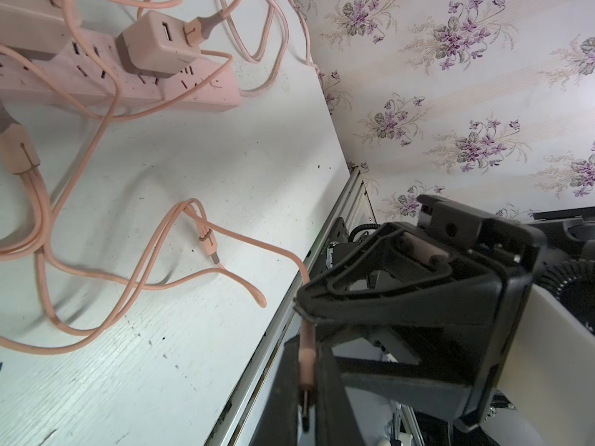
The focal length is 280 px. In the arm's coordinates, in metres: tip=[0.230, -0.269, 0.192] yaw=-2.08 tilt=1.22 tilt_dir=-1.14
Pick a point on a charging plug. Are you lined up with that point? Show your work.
Charging plug: pixel (306, 363)
Where the gripper would land if lowered straight down: (72, 341)
Gap right in the image ≈ -0.012 m, after correcting for the viewing angle (in raw pixels, the point is right of the landing spot)
Gap up in the image ≈ 0.000 m
Image right, in the arm's axes = (cos(yaw), sin(yaw)) = (cos(-2.08), sin(-2.08)) = (-0.487, -0.873)
Image up, in the arm's axes = (-sin(yaw), cos(yaw)) = (0.873, -0.487)
Move = gap right · image right + gap up · image up = -0.012 · (-0.487, -0.873) + 0.000 · (0.873, -0.487) = (0.006, 0.010) m
Goal = tip + move = (0.230, -0.269) + (0.006, 0.010) = (0.236, -0.259) m
Length of the move = √(0.006² + 0.010²) = 0.012 m
Lined up (within 0.02 m)? 0.012 < 0.02, so yes
